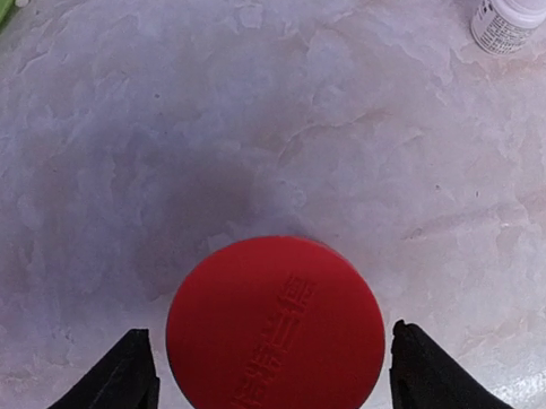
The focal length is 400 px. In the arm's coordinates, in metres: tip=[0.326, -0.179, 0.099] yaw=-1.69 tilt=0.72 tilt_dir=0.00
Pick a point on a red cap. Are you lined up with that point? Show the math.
Red cap: pixel (275, 330)
Spot straight below the gripper: (273, 348)
Gap right in the picture ~ 0.002 m
Gap up in the picture ~ 0.008 m
Picture right, in the arm's axes = (cos(yaw), sin(yaw)) = (cos(-1.69), sin(-1.69)) = (-0.119, -0.993)
Picture up, in the arm's axes = (-sin(yaw), cos(yaw)) = (0.993, -0.119)
Move = gap right * picture right + gap up * picture up = 0.002 * (-0.119, -0.993) + 0.008 * (0.993, -0.119) = (0.008, -0.003) m
Target = tip + move = (0.326, -0.179) + (0.008, -0.003) = (0.334, -0.182) m
Distance to move = sqrt(0.008**2 + (-0.003)**2) = 0.009 m
Lined up (within 0.02 m)? 0.009 < 0.02, so yes
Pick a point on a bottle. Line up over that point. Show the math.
Bottle: pixel (513, 8)
Spot straight below the gripper: (273, 348)
Gap right in the picture ~ 0.115 m
Gap up in the picture ~ 0.130 m
Picture right, in the arm's axes = (cos(yaw), sin(yaw)) = (cos(-1.69), sin(-1.69)) = (-0.119, -0.993)
Picture up, in the arm's axes = (-sin(yaw), cos(yaw)) = (0.993, -0.119)
Move = gap right * picture right + gap up * picture up = 0.115 * (-0.119, -0.993) + 0.130 * (0.993, -0.119) = (0.115, -0.130) m
Target = tip + move = (0.326, -0.179) + (0.115, -0.130) = (0.441, -0.309) m
Distance to move = sqrt(0.115**2 + (-0.130)**2) = 0.174 m
Lined up before moving (within 0.02 m)? 0.174 >= 0.02, so no
